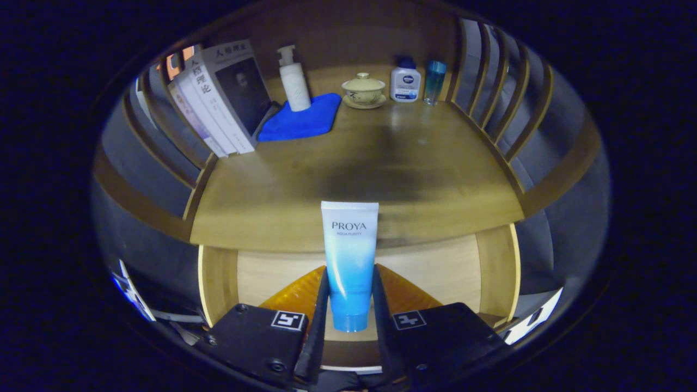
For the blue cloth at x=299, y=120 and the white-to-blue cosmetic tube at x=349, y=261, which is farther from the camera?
the blue cloth
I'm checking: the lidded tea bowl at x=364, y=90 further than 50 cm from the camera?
no
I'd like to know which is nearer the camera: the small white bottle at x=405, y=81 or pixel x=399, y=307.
pixel x=399, y=307
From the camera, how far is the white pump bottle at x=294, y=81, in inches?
9.5 in
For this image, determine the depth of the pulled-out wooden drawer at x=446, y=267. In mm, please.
241 mm
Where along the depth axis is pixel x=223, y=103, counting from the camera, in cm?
16.0 cm
